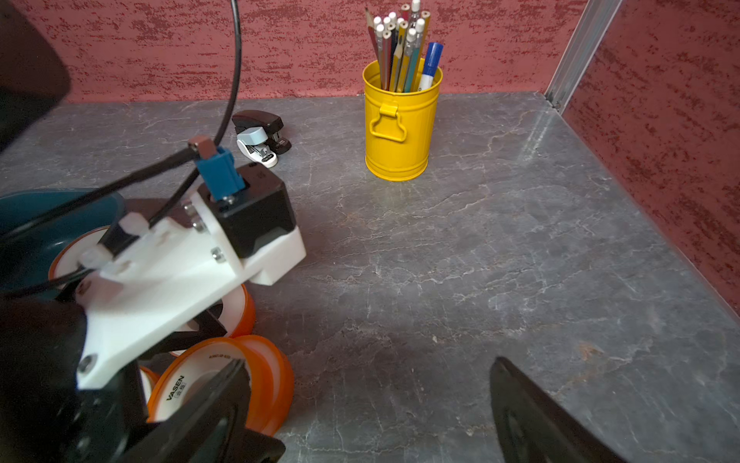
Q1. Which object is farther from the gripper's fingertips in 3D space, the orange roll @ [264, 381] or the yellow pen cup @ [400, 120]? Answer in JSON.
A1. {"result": "yellow pen cup"}

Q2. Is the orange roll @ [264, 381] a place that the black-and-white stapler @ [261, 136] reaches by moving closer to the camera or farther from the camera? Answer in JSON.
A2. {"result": "closer"}

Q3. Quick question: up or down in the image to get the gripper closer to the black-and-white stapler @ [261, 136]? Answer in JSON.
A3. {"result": "up"}

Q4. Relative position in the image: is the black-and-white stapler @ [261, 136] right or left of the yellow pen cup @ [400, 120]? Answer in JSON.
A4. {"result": "left"}

